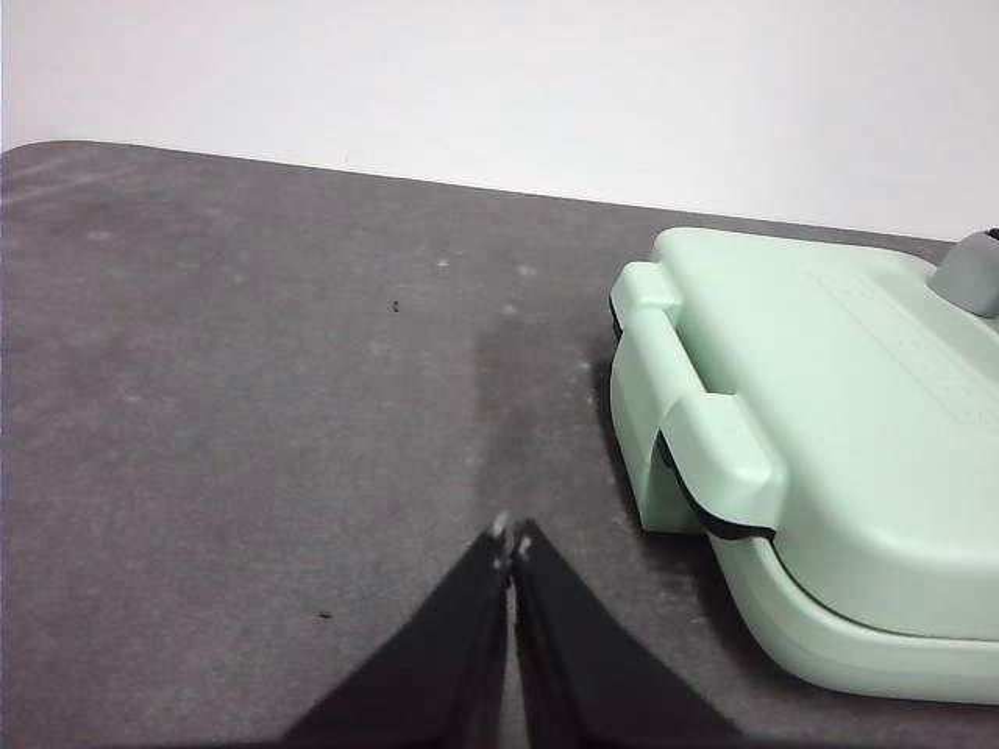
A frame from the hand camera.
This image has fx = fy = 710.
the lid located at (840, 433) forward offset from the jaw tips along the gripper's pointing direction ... 0.11 metres
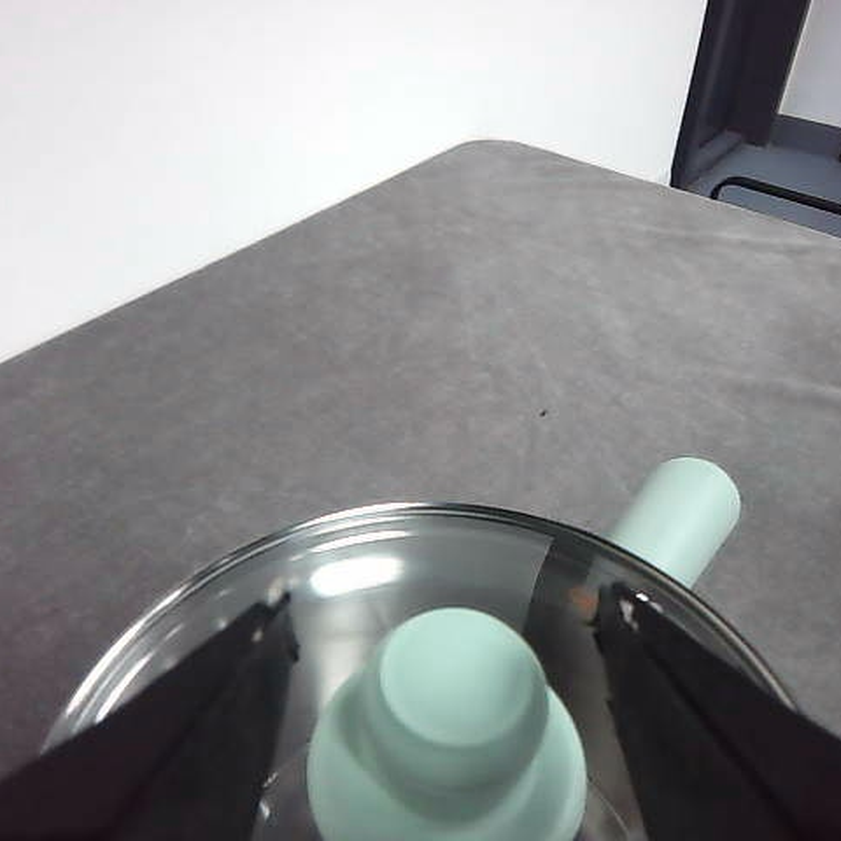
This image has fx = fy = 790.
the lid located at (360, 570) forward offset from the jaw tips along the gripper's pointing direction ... 0.08 metres
